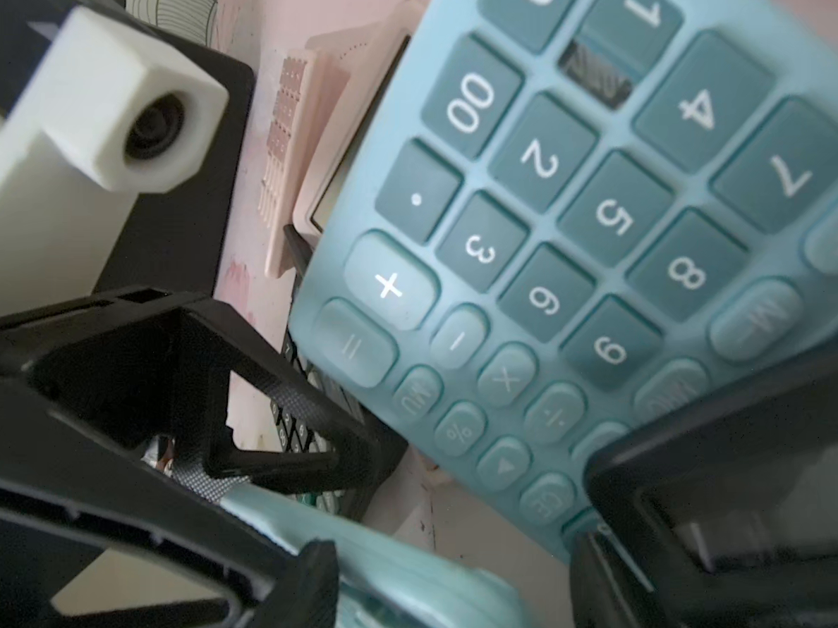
> Should the arm shift up or down, in the image from its camera, to be aimed at the light blue calculator at (641, 192)?
Up.
> How much reach is still needed along the approach axis to get level with the light blue calculator at (641, 192)?
Around 1 inch.
> Is the light blue calculator at (641, 192) sitting left or right of the fingertips?
Right.
